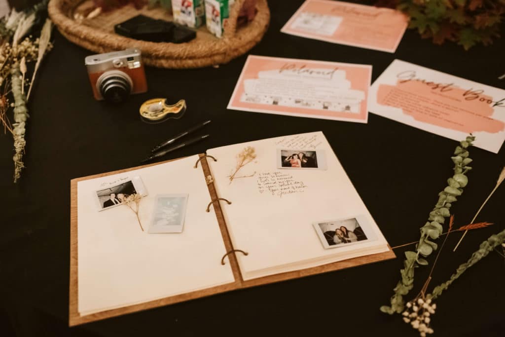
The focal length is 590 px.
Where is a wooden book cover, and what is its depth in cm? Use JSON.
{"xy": [225, 257], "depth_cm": 85.3}
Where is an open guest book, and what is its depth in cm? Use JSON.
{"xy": [218, 225], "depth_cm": 89.0}
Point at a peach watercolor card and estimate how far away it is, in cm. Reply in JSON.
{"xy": [303, 88], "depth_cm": 116.0}
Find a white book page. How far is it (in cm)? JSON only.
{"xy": [287, 206], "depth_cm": 91.5}
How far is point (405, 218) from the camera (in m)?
0.919
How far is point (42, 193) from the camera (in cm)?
94.9
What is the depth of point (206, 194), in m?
0.934
